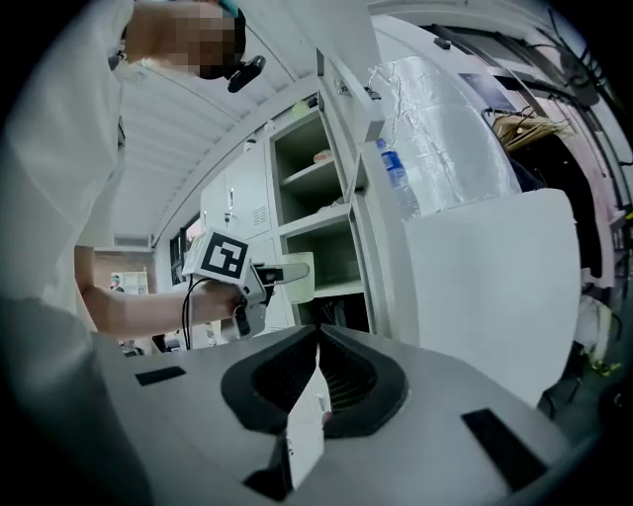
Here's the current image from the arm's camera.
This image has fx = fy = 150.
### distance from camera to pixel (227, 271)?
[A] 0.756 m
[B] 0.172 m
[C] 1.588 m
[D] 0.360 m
B

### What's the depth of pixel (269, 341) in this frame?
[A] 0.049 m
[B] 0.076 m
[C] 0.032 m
B

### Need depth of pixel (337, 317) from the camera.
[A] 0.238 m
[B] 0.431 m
B

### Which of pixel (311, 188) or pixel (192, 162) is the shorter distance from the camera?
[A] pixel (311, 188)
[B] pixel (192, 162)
A

